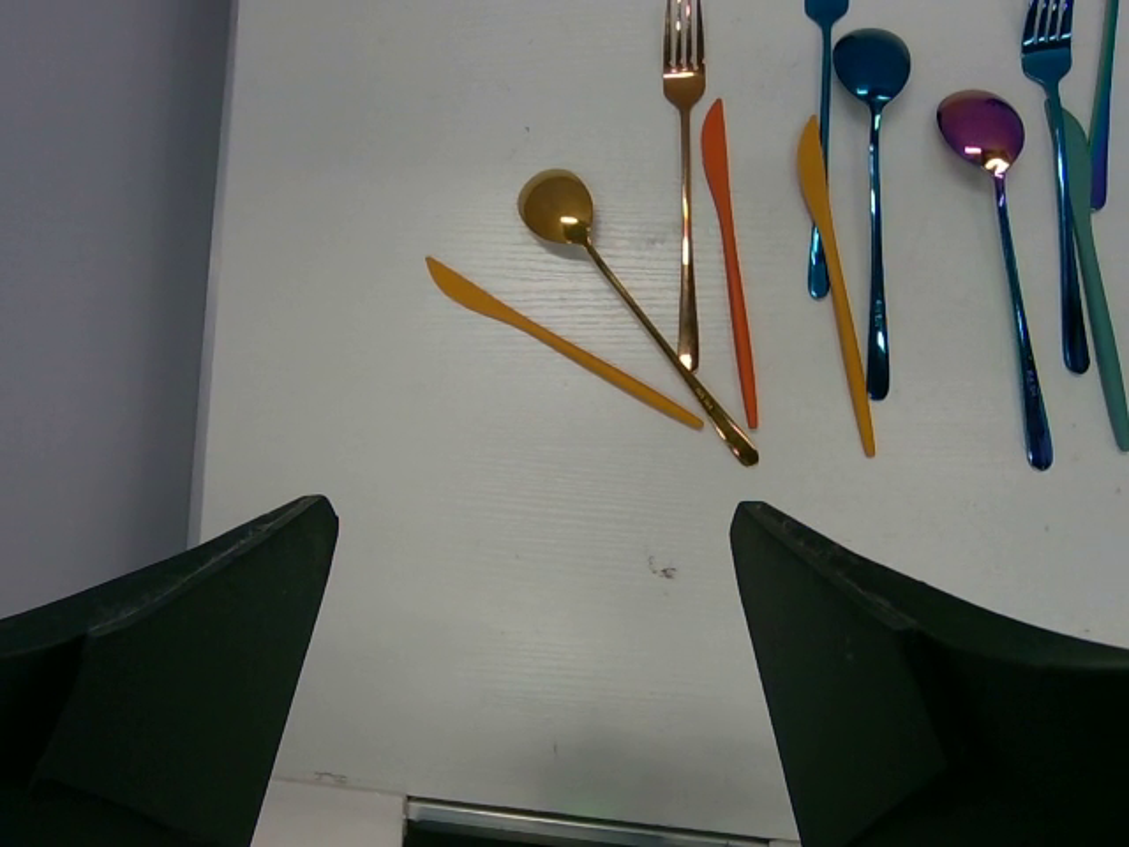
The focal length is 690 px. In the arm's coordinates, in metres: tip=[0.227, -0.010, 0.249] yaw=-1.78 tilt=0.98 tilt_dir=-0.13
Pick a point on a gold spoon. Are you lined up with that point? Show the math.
Gold spoon: pixel (618, 292)
Spot straight below the gripper: (602, 502)
Error right in the picture ≈ 0.010 m
Error up in the picture ≈ 0.118 m
Picture right, in the arm's axes = (cos(yaw), sin(yaw)) = (cos(-1.78), sin(-1.78)) = (-0.208, -0.978)
Picture up, in the arm's axes = (-sin(yaw), cos(yaw)) = (0.978, -0.208)
Move = error right × picture right + error up × picture up = 0.010 × (-0.208, -0.978) + 0.118 × (0.978, -0.208) = (0.113, -0.034) m
Goal = tip + move = (0.227, -0.010) + (0.113, -0.034) = (0.340, -0.044) m
Length of the move = √(0.113² + (-0.034)²) = 0.118 m
Lined up (within 0.02 m)? 0.118 ≥ 0.02, so no
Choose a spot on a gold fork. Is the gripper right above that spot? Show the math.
Gold fork: pixel (683, 177)
Spot straight below the gripper: (602, 502)
Error right in the picture ≈ 0.046 m
Error up in the picture ≈ 0.182 m
Picture right, in the arm's axes = (cos(yaw), sin(yaw)) = (cos(-1.78), sin(-1.78)) = (-0.208, -0.978)
Picture up, in the arm's axes = (-sin(yaw), cos(yaw)) = (0.978, -0.208)
Move = error right × picture right + error up × picture up = 0.046 × (-0.208, -0.978) + 0.182 × (0.978, -0.208) = (0.168, -0.083) m
Goal = tip + move = (0.227, -0.010) + (0.168, -0.083) = (0.395, -0.093) m
Length of the move = √(0.168² + (-0.083)²) = 0.187 m
Lined up (within 0.02 m)? 0.187 ≥ 0.02, so no
